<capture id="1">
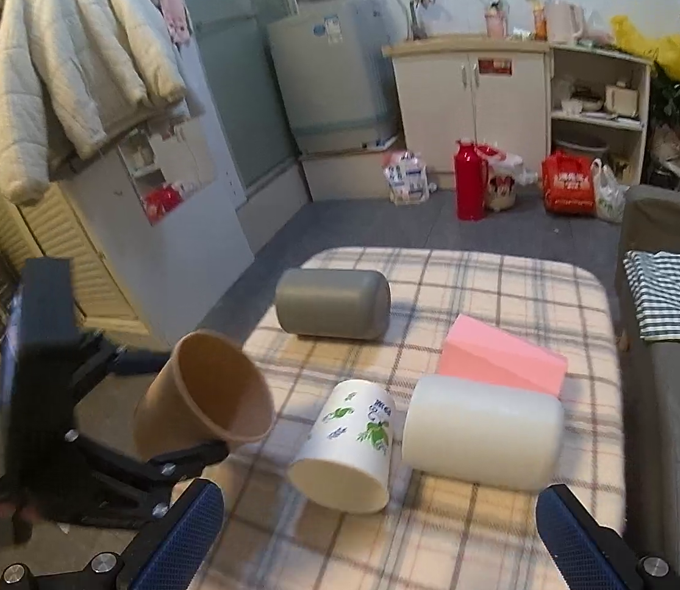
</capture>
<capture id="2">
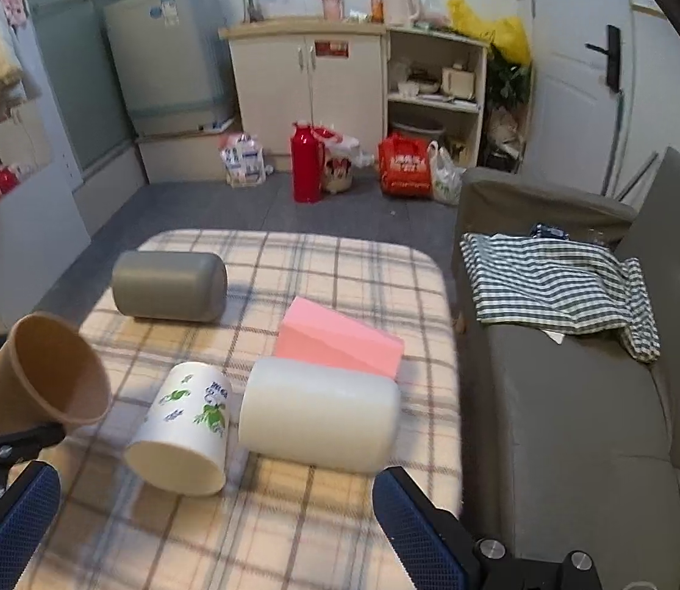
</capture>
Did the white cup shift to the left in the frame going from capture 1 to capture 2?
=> yes
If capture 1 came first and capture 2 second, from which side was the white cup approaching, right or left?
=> right
